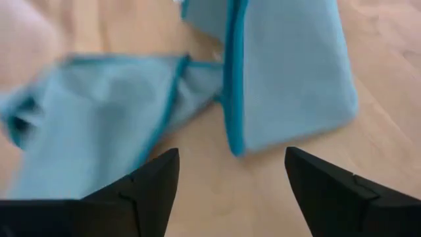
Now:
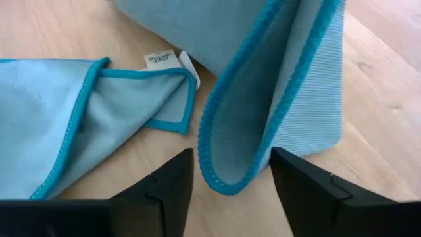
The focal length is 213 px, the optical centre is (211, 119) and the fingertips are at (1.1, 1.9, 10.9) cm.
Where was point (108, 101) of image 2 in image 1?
[189, 83]
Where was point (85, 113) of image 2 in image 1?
[175, 91]
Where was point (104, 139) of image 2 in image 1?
[187, 107]
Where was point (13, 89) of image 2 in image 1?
[128, 80]
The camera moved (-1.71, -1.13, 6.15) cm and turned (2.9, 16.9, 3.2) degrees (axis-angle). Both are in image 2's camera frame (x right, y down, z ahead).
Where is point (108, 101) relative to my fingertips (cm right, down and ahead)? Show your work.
Same point in image 1: (189, 83)
Lens distortion: small, but the parallax is too slight for a reliable depth
Depth by eye: about 14.4 cm
Right of the camera = (x - centre x) * depth / focal length = (108 - 211) * 14.4 / 213 = -7.0 cm
Down from the camera = (y - centre y) * depth / focal length = (101 - 119) * 14.4 / 213 = -1.2 cm
Offset = (right, down, depth) - fingertips = (-7.0, -1.2, 14.4) - (1.1, 1.9, 10.9) = (-8.1, -3.1, 3.5) cm
Is that point where the fingertips would close? no
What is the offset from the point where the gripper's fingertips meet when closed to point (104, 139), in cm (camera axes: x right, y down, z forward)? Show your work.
Same point in image 1: (187, 107)
Lens distortion: small
Corrected for the turn = (187, 107) rotated by (-2.9, -16.9, -3.2) degrees = (119, 121)
Disparity in y = 121 - 139 = -18 px
Pixels from centre = 121 - 119 = 2 px
Depth = (focal length * move down - pixels from centre * move ahead) / disparity = (213 * (-1.13) - 2 * 6.15) / (-18) = (-240.69 - 12.3) / (-18) = -252.99 / (-18) = 14.1 cm
Right of the camera = (x - centre x) * depth / focal length = (104 - 211) * 14.1 / 213 = -7.1 cm
Down from the camera = (y - centre y) * depth / focal length = (139 - 119) * 14.1 / 213 = 1.3 cm
Offset = (right, down, depth) - fingertips = (-7.1, 1.3, 14.1) - (1.1, 1.9, 10.9) = (-8.2, -0.6, 3.2) cm
Is that point where the fingertips would close? no
